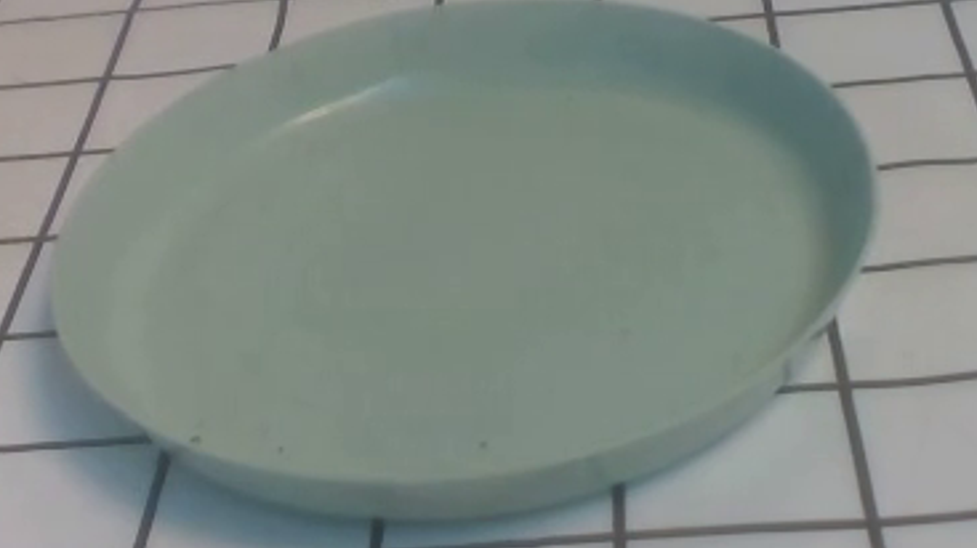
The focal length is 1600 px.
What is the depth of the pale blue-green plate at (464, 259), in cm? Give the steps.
Real span ≈ 18.1 cm
Edges: (60, 319), (874, 202)
Span in the image = √((874 - 60)² + (319 - 202)²) = 822 px
Depth = focal length × real span / span in the image = 1600 × 18.1 / 822 = 35.2 cm
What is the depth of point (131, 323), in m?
0.366
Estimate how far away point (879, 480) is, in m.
0.316
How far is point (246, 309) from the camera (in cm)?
37.1
